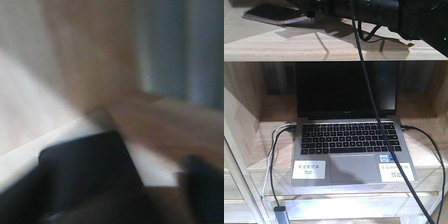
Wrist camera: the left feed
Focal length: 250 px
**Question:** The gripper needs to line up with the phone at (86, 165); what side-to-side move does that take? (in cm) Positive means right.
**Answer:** -2.6

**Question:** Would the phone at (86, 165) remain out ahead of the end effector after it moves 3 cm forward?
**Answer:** yes

